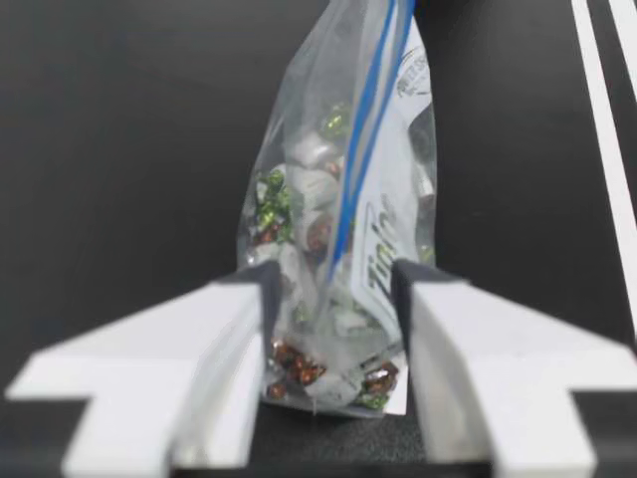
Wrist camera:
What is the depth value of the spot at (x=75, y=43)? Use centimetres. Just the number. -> 36.3
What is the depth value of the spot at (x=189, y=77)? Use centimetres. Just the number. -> 35.1
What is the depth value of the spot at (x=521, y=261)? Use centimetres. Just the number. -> 29.5
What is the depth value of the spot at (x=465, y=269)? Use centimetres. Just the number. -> 29.1
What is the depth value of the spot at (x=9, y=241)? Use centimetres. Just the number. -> 27.9
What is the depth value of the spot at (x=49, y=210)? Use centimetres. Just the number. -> 29.0
